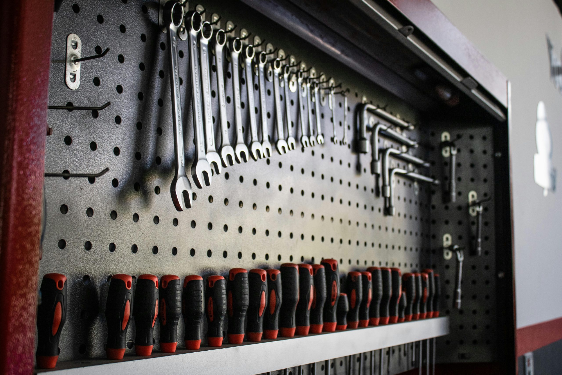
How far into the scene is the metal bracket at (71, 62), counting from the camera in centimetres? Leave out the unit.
89.4
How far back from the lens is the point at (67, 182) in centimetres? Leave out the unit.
88.3
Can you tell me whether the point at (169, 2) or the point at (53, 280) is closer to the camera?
point at (53, 280)
